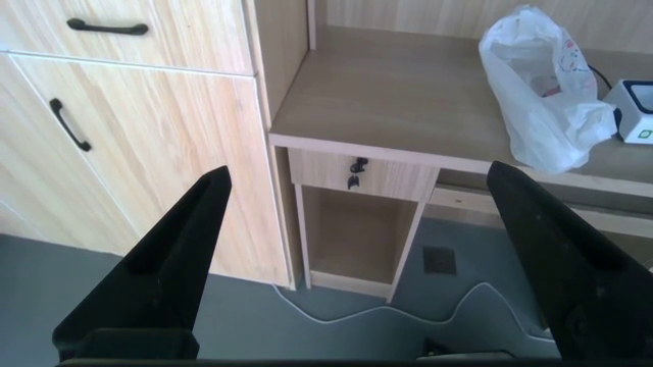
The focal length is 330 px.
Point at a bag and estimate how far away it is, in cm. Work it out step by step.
Position in the image: (541, 76)
Endpoints: (502, 113), (586, 65)
Size in the image = √((586 - 502)² + (113 - 65)²) = 97 px
Real size ≈ 17.3 cm
Depth = focal length × real size / size in the image = 330 × 17.3 / 97 = 58.9 cm
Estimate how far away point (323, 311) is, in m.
1.010
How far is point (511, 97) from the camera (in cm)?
54.7
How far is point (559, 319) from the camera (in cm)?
8.9
